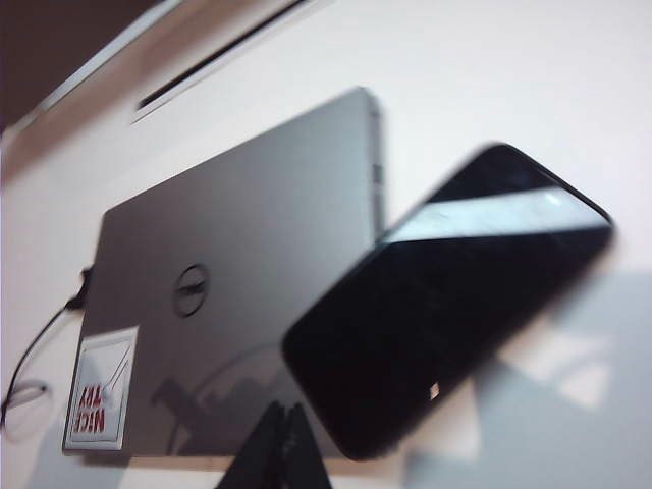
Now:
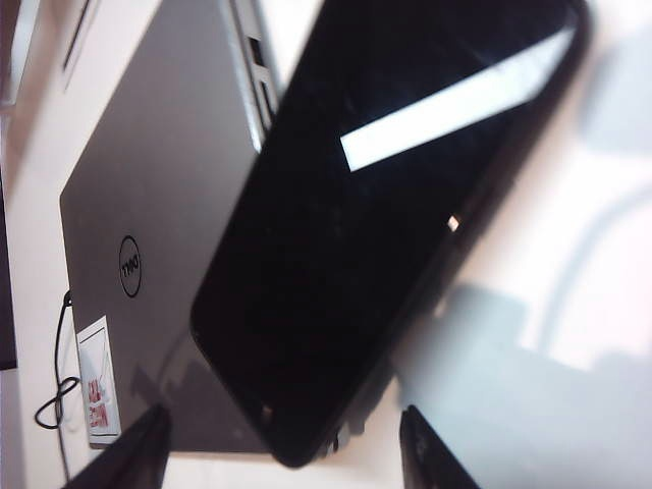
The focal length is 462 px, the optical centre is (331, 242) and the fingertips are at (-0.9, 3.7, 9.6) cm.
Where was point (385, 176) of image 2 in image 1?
[477, 279]
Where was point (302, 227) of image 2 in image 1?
[403, 296]
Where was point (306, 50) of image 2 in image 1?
[431, 198]
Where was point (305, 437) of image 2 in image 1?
[373, 438]
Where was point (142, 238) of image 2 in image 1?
[214, 270]
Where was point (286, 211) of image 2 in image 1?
[392, 282]
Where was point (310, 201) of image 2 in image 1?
[414, 280]
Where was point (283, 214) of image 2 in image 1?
[390, 284]
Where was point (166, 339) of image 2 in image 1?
[215, 359]
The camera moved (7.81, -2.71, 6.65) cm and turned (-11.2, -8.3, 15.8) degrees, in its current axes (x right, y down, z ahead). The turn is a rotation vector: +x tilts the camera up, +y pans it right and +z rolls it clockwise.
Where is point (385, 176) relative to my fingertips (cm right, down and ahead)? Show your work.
Same point in image 1: (477, 279)
Lens distortion: small
With the camera's turn undone = (477, 279) rotated by (11.2, 8.3, -15.8) degrees = (549, 135)
Shift in x = 549 − 385 = 164 px
Pixels from centre = 549 − 331 = 218 px
Depth = (focal length × move right − pixels from centre × move ahead) ÷ shift = (462 × 7.81 − 218 × 6.65) ÷ 164 = (3608.22 − 1449.7) ÷ 164 = 2158.52 ÷ 164 = 13.2 cm
Right of the camera = (x − centre x) × depth ÷ focal length = (385 − 331) × 13.2 ÷ 462 = 1.5 cm
Down from the camera = (y − centre y) × depth ÷ focal length = (176 − 242) × 13.2 ÷ 462 = -1.9 cm
From the fingertips = (right, down, depth) − fingertips = (1.5, -1.9, 13.2) − (-0.9, 3.7, 9.6) = (2.4, -5.6, 3.6) cm
Between the fingers? no
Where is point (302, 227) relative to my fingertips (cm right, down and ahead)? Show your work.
Same point in image 1: (403, 296)
Lens distortion: small
With the camera's turn undone = (403, 296) rotated by (11.2, 8.3, -15.8) degrees = (473, 175)
Shift in x = 473 − 302 = 171 px
Pixels from centre = 473 − 331 = 142 px
Depth = (focal length × move right − pixels from centre × move ahead) ÷ shift = (462 × 7.81 − 142 × 6.65) ÷ 171 = (3608.22 − 944.3) ÷ 171 = 2663.92 ÷ 171 = 15.6 cm
Right of the camera = (x − centre x) × depth ÷ focal length = (302 − 331) × 15.6 ÷ 462 = -1.0 cm
Down from the camera = (y − centre y) × depth ÷ focal length = (227 − 242) × 15.6 ÷ 462 = -0.5 cm
From the fingertips = (right, down, depth) − fingertips = (-1.0, -0.5, 15.6) − (-0.9, 3.7, 9.6) = (-0.1, -4.2, 6.0) cm
Between the fingers? no
